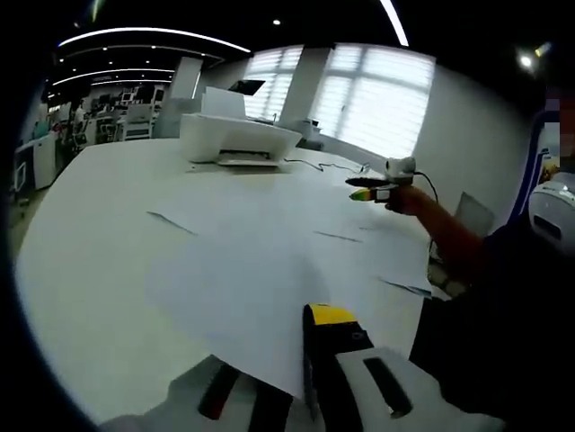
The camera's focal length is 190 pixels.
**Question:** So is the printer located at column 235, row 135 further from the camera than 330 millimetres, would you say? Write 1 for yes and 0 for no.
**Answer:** 1

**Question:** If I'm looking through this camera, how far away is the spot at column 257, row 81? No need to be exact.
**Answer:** 232 centimetres

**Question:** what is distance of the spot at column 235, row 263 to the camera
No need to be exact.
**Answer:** 21 centimetres

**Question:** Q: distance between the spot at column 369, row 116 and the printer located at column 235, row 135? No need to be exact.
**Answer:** 237 centimetres

